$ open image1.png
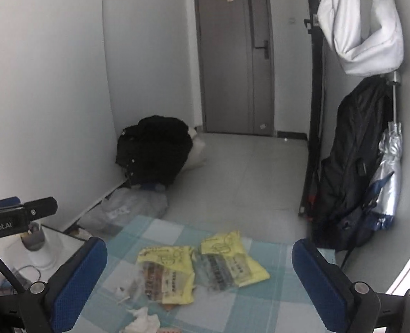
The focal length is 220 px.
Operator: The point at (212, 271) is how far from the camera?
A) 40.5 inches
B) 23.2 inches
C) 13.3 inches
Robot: C
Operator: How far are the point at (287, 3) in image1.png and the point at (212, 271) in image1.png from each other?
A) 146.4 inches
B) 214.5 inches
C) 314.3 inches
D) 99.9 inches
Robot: D
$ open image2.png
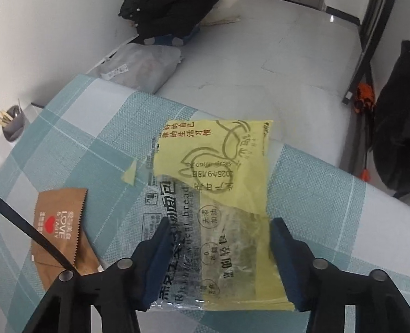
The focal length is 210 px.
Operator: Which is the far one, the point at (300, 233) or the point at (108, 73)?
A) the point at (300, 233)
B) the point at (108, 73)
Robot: B
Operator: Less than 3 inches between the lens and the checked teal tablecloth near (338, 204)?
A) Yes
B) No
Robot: B
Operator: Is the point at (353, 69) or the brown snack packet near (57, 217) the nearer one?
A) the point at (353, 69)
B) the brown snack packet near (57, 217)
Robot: B
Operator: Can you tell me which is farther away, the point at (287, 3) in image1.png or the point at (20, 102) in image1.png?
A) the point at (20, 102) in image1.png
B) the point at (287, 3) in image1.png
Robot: B
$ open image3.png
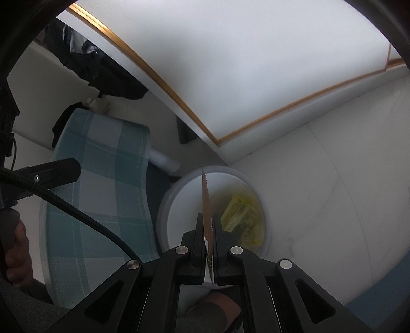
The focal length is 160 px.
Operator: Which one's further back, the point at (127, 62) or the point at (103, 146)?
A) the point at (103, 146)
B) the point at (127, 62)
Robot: A
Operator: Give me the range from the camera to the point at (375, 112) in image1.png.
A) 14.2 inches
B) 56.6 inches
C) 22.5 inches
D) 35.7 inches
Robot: A
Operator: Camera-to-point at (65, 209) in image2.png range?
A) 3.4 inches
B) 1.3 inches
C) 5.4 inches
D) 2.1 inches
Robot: C
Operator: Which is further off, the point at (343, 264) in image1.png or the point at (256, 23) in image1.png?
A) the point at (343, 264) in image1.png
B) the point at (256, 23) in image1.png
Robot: B
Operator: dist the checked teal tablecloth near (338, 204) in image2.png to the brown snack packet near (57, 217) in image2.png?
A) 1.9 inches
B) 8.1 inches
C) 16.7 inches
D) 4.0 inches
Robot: B
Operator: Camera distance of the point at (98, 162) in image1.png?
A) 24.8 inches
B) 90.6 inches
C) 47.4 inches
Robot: C
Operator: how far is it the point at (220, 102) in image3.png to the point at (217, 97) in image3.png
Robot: 0.6 inches.
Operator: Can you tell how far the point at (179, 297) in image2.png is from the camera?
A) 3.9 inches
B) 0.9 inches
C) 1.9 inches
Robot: A
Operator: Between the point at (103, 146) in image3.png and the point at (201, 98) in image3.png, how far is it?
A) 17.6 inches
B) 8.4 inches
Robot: B
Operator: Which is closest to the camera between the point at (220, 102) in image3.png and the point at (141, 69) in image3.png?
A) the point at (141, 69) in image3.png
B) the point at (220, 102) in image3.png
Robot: A
